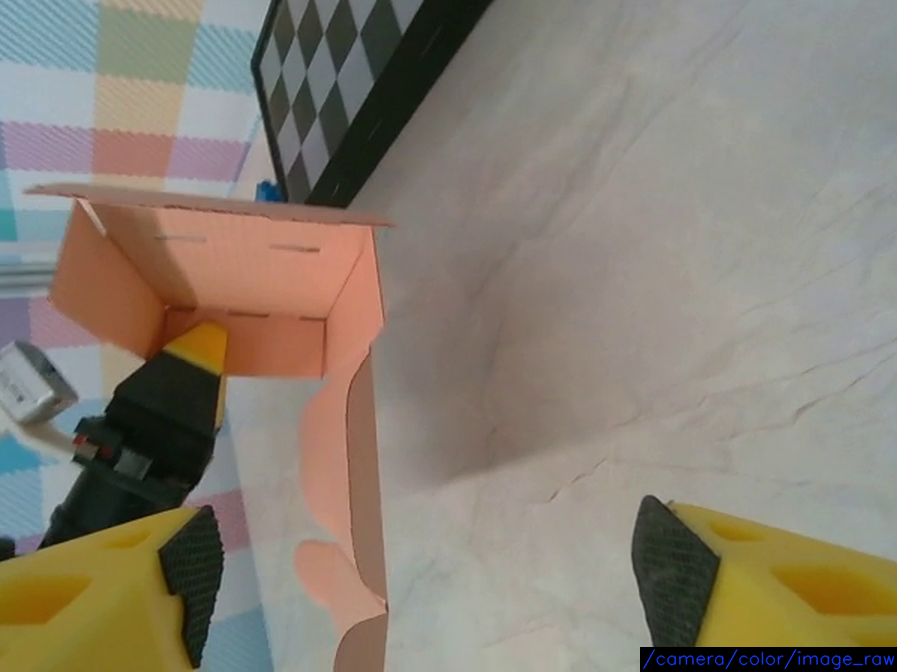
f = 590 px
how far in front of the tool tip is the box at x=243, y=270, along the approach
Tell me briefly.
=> Approximately 7.8 inches.
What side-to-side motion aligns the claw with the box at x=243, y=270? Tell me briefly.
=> Maybe 3.4 inches left.
